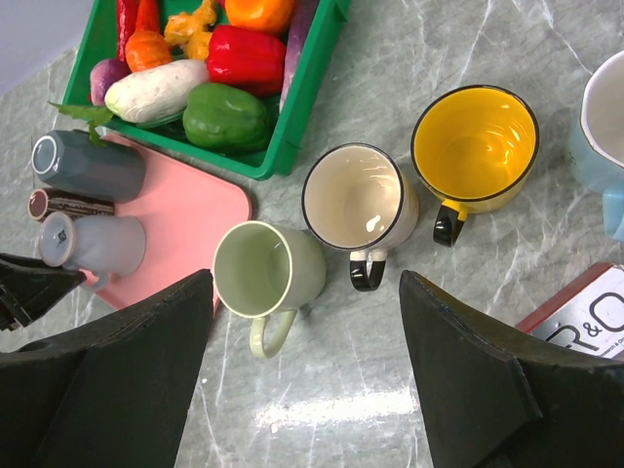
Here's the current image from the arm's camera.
Hey, quick one: is the light blue mug near (595, 151) or the green crate near (291, 119) farther from the gripper's fingertips?
The green crate
Across the image, toward the light blue mug near (595, 151), which way does the yellow mug near (475, 138) need to go? Left or right?
Right
Hey, if I nudge the gripper 0.1 m forward, are the fingertips going to end up past the yellow mug near (475, 138)?
No
